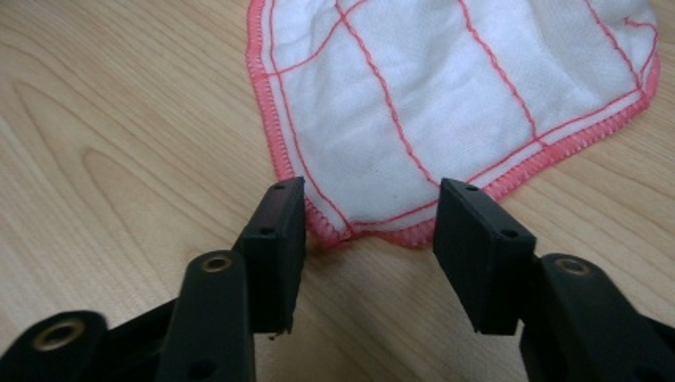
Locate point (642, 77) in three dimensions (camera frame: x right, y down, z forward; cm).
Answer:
(12.9, -4.8, 14.5)

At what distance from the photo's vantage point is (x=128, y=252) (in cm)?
11.1

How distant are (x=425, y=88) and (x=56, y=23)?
16.9 cm

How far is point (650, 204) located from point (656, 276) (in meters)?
0.028

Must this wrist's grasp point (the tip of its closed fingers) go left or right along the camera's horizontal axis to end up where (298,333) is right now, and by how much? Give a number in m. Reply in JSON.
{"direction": "left", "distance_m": 0.020}

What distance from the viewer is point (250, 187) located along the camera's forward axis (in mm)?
123

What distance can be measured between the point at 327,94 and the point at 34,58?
128 mm

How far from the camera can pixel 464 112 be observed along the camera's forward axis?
0.428 ft

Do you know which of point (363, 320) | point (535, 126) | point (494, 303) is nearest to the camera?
point (494, 303)

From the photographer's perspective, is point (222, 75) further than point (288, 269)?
Yes

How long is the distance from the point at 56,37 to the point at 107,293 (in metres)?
0.124

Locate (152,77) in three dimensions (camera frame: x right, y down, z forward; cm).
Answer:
(-7.8, -4.8, 14.5)

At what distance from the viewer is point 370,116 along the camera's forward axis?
0.129 metres

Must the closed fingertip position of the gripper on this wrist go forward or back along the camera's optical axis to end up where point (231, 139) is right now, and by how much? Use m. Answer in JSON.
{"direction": "forward", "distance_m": 0.020}

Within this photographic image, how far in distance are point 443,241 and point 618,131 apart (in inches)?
4.09

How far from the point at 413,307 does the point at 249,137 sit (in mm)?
84

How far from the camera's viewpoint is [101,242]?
112mm

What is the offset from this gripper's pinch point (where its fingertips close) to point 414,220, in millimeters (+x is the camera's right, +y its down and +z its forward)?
(17, 3, 4)

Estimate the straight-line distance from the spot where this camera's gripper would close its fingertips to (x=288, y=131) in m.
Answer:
0.046

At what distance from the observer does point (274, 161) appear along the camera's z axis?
0.127 metres

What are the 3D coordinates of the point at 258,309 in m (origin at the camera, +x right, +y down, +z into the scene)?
(-0.016, 0.025, 0.071)

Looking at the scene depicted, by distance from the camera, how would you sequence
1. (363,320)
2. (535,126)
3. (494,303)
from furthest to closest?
(535,126), (363,320), (494,303)

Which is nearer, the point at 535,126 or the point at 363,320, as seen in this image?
the point at 363,320

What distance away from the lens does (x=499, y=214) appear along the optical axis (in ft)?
0.250

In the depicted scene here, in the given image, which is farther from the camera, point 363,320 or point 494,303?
point 363,320

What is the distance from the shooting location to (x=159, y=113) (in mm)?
137

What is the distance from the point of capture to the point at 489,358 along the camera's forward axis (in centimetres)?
10.0
